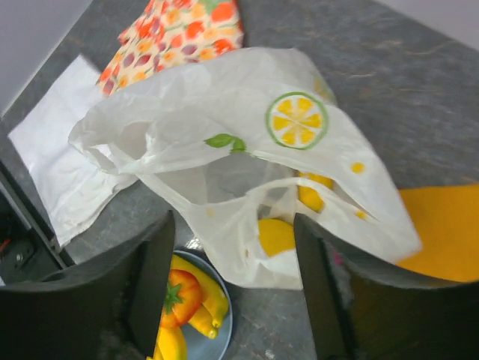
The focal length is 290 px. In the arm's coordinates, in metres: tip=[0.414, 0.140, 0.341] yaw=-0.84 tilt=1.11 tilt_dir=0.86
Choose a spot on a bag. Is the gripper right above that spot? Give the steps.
Bag: pixel (217, 134)
Where the gripper would land: (286, 239)
Gap right in the image ≈ -0.055 m
Gap up in the image ≈ 0.105 m
Image right, in the arm's axes = (cos(yaw), sin(yaw)) = (cos(-0.84), sin(-0.84)) = (0.667, -0.745)
Image up, in the arm's axes = (-sin(yaw), cos(yaw)) = (0.745, 0.667)
Move = gap right × image right + gap up × image up = -0.055 × (0.667, -0.745) + 0.105 × (0.745, 0.667) = (0.042, 0.111) m
Target = tip + move = (0.414, 0.140) + (0.042, 0.111) = (0.456, 0.251) m
Distance to move = √(0.042² + 0.111²) = 0.119 m
Lined up (within 0.02 m)? 0.119 ≥ 0.02, so no
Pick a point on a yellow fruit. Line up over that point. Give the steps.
Yellow fruit: pixel (215, 300)
Where the gripper would land: (286, 239)
Gap right in the image ≈ -0.107 m
Gap up in the image ≈ -0.084 m
Image right, in the arm's axes = (cos(yaw), sin(yaw)) = (cos(-0.84), sin(-0.84)) = (0.667, -0.745)
Image up, in the arm's axes = (-sin(yaw), cos(yaw)) = (0.745, 0.667)
Move = gap right × image right + gap up × image up = -0.107 × (0.667, -0.745) + (-0.084) × (0.745, 0.667) = (-0.134, 0.024) m
Target = tip + move = (0.414, 0.140) + (-0.134, 0.024) = (0.280, 0.164) m
Distance to move = √((-0.134)² + 0.024²) = 0.136 m
Lined up to begin with (within 0.02 m)? 0.136 ≥ 0.02, so no
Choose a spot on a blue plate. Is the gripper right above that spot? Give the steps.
Blue plate: pixel (203, 348)
Where the gripper would land: (286, 239)
Gap right in the image ≈ -0.143 m
Gap up in the image ≈ -0.164 m
Image right, in the arm's axes = (cos(yaw), sin(yaw)) = (cos(-0.84), sin(-0.84)) = (0.667, -0.745)
Image up, in the arm's axes = (-sin(yaw), cos(yaw)) = (0.745, 0.667)
Move = gap right × image right + gap up × image up = -0.143 × (0.667, -0.745) + (-0.164) × (0.745, 0.667) = (-0.218, -0.003) m
Target = tip + move = (0.414, 0.140) + (-0.218, -0.003) = (0.196, 0.137) m
Distance to move = √((-0.218)² + (-0.003)²) = 0.218 m
Lined up (within 0.02 m)? 0.218 ≥ 0.02, so no
